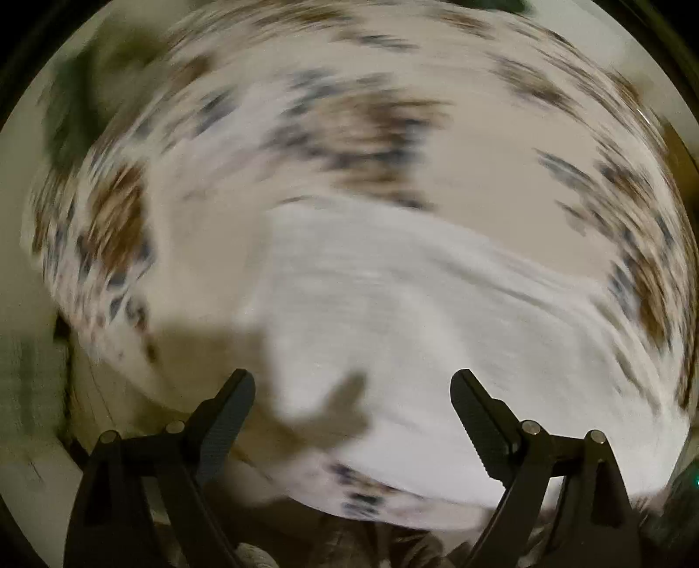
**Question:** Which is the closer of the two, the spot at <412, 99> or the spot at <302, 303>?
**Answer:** The spot at <302, 303>.

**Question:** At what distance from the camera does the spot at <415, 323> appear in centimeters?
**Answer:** 18.5cm.

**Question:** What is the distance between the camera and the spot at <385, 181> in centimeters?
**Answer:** 19.5cm.

